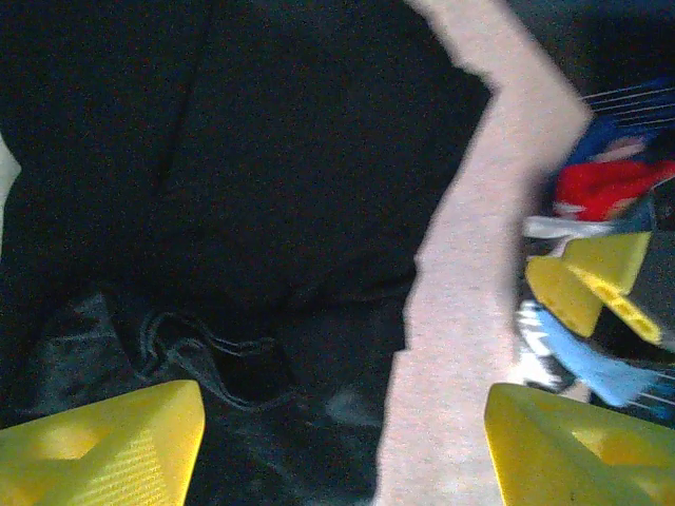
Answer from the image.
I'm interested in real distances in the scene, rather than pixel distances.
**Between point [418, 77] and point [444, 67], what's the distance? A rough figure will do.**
It's about 3 centimeters.

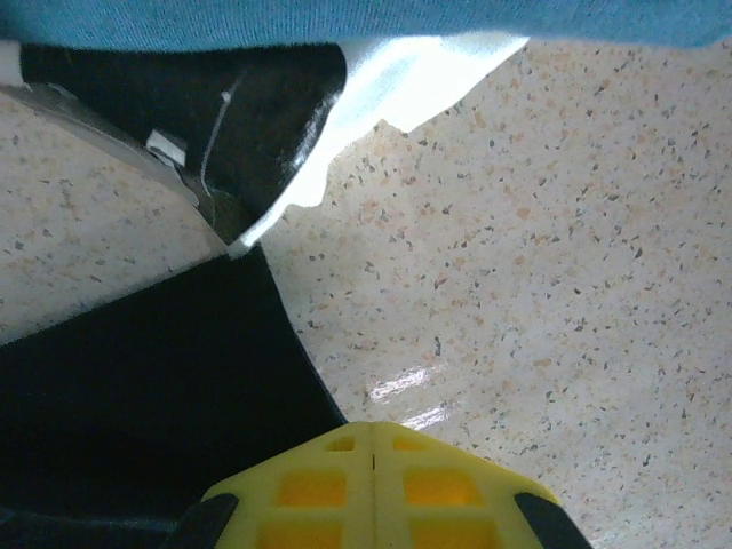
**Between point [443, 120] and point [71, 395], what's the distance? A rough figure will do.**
It's about 15 centimeters.

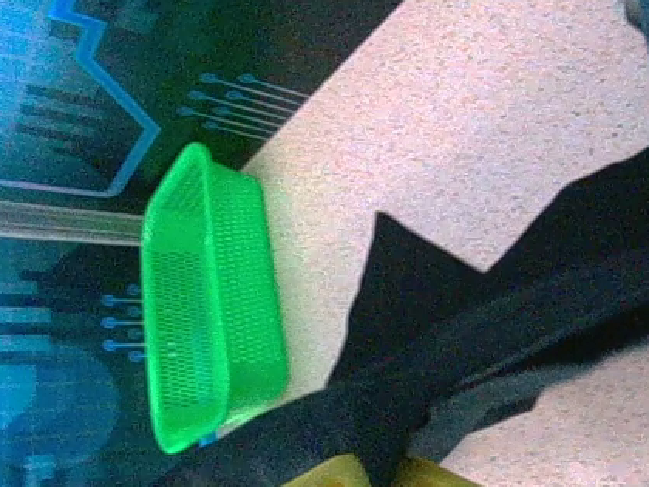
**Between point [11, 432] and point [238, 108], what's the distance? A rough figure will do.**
It's about 55 centimeters.

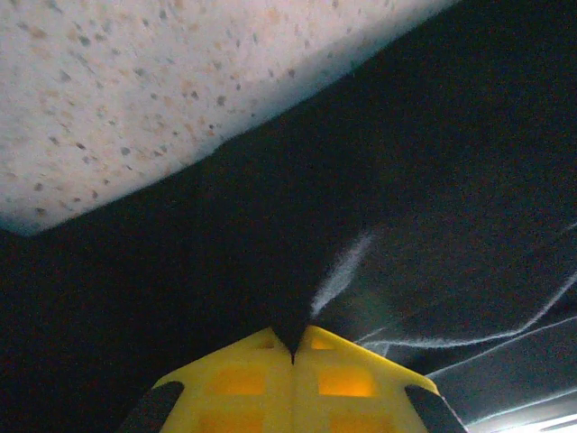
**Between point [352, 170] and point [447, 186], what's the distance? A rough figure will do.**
It's about 4 centimeters.

